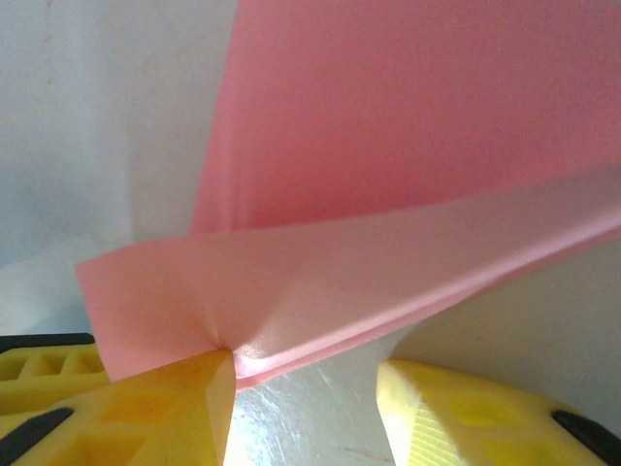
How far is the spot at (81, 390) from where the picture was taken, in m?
0.119
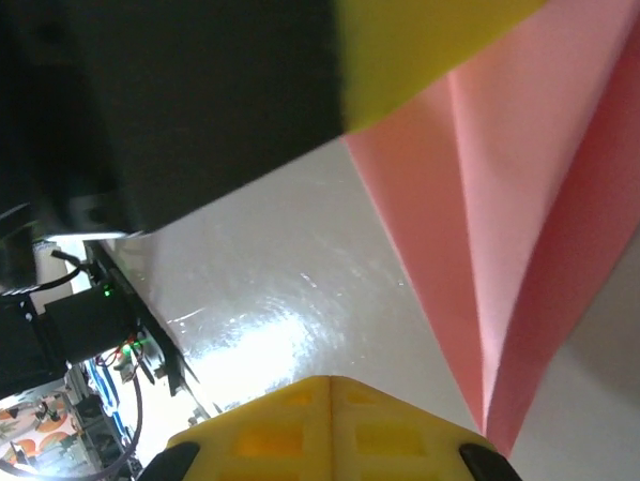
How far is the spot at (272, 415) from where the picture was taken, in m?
0.072
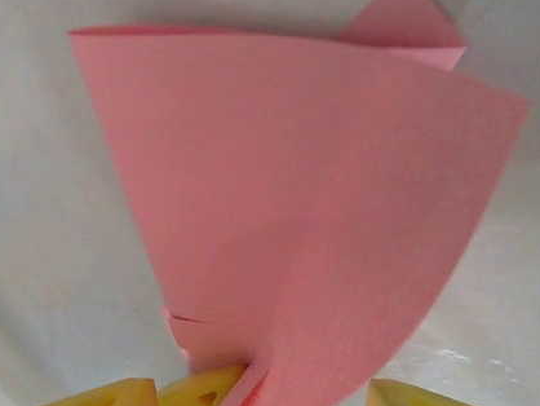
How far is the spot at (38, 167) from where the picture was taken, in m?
0.175
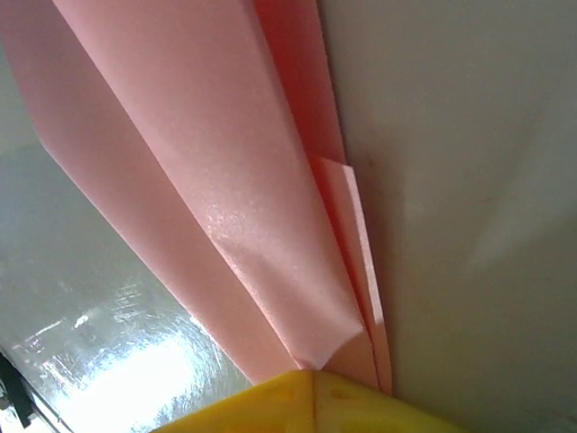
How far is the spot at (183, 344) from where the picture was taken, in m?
0.126
